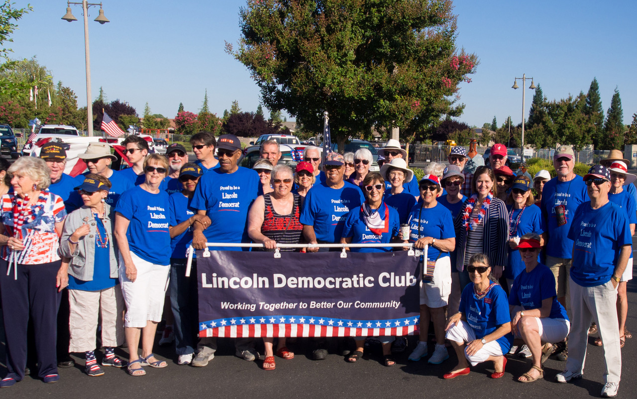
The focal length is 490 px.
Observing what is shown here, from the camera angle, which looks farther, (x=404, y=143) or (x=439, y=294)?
(x=404, y=143)

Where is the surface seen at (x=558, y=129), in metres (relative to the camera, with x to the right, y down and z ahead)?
(20.25, -5.93, 41.00)

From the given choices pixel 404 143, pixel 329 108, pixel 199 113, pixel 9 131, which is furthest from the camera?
pixel 199 113

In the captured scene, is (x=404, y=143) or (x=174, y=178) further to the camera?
(x=404, y=143)

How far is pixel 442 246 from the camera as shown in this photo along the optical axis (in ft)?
16.0

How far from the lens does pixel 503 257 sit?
16.8ft

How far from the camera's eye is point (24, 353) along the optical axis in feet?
14.6

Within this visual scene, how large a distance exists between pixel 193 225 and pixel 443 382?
2.86 meters

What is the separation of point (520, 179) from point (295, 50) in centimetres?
1057

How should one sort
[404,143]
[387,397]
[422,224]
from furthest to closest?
[404,143] → [422,224] → [387,397]

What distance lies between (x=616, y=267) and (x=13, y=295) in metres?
5.43

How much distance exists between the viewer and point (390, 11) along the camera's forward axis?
1420 cm

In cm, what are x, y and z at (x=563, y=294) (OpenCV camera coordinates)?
(287, 111, 569)

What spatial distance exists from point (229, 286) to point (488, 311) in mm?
2508

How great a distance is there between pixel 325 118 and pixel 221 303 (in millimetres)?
8466

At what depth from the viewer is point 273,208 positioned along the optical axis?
5066mm

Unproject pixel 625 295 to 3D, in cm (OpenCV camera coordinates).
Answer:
(330, 103, 521)

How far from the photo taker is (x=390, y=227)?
5.06 metres

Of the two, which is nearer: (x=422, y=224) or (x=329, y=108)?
(x=422, y=224)

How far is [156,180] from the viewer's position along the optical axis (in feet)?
15.3

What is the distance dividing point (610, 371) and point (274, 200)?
3.49 meters

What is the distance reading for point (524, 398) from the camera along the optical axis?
4215 millimetres

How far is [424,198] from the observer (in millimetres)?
5020
